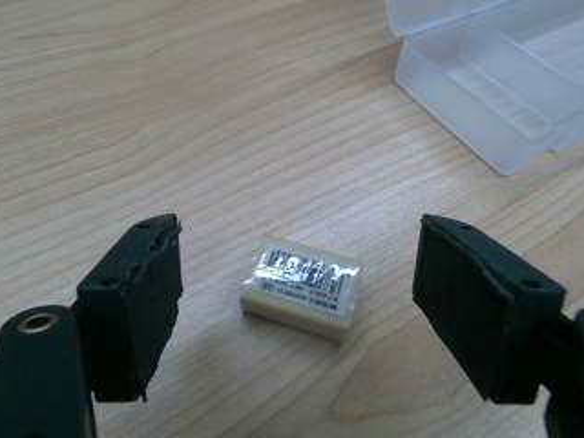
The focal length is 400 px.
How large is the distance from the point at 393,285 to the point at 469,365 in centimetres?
5.4

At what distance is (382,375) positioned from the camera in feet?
0.383

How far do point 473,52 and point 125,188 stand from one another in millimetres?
170

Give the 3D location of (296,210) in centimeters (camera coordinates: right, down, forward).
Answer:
(0.1, -0.3, 14.6)

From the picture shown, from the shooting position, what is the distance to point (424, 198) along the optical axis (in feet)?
0.504

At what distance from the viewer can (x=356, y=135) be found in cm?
16.9

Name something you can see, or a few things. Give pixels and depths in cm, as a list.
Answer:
- small white eraser (298,289): 11.5 cm

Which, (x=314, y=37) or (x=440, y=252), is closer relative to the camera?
(x=440, y=252)

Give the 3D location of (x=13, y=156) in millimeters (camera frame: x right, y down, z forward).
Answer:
(-113, -26, 151)

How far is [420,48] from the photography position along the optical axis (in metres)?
0.178

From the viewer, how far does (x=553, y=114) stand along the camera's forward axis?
17.5cm

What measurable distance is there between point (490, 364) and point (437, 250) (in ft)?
0.082

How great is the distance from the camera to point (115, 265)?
70 millimetres

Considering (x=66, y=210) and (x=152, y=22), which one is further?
(x=152, y=22)

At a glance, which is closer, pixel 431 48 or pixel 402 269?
pixel 402 269

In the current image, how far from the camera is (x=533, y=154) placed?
15.1 centimetres

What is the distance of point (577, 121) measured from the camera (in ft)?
0.505
